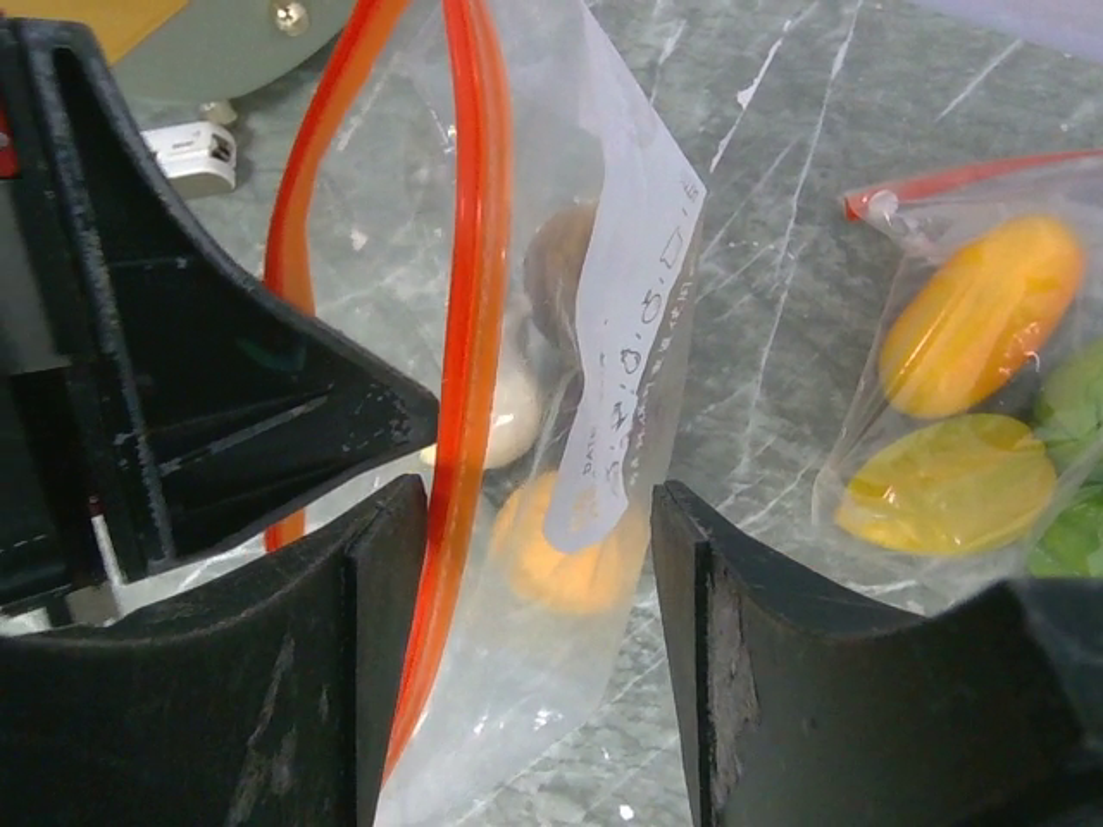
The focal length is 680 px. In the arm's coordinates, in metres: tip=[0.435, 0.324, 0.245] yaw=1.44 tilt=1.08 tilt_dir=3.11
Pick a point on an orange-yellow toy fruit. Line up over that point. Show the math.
Orange-yellow toy fruit: at (990, 309)
Spot straight below the gripper: (632, 516)
Gap right in the picture ≈ 0.165 m
Gap up in the picture ≈ 0.088 m
Picture right, in the arm's axes = (cos(yaw), sin(yaw)) = (cos(1.44), sin(1.44)) = (0.130, 0.991)
Picture up, in the arm's axes = (-sin(yaw), cos(yaw)) = (-0.991, 0.130)
Move = gap right · picture right + gap up · picture up = 0.165 · (0.130, 0.991) + 0.088 · (-0.991, 0.130) = (-0.066, 0.175) m
Target = tip + move = (0.435, 0.324) + (-0.066, 0.175) = (0.369, 0.499) m
Distance to move = √((-0.066)² + 0.175²) = 0.187 m
Lined up to begin with (within 0.02 m)? 0.187 ≥ 0.02, so no
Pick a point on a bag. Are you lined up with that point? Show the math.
Bag: at (967, 447)
Spot straight below the gripper: (632, 516)
Gap right in the picture ≈ 0.157 m
Gap up in the picture ≈ 0.030 m
Picture right, in the arm's axes = (cos(yaw), sin(yaw)) = (cos(1.44), sin(1.44)) = (0.130, 0.991)
Picture up, in the arm's axes = (-sin(yaw), cos(yaw)) = (-0.991, 0.130)
Move = gap right · picture right + gap up · picture up = 0.157 · (0.130, 0.991) + 0.030 · (-0.991, 0.130) = (-0.009, 0.159) m
Target = tip + move = (0.435, 0.324) + (-0.009, 0.159) = (0.426, 0.483) m
Distance to move = √((-0.009)² + 0.159²) = 0.159 m
Lined up (within 0.02 m)? 0.159 ≥ 0.02, so no
